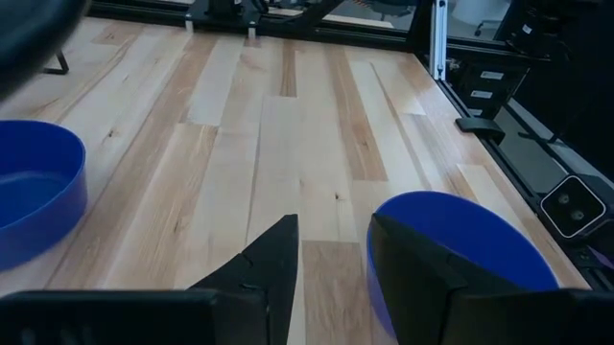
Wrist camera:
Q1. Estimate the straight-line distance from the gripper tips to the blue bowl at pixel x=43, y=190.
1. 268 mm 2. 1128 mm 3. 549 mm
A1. 1

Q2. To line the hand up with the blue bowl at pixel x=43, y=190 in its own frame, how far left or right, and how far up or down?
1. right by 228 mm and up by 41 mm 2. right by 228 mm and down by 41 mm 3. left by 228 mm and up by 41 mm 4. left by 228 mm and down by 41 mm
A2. 4

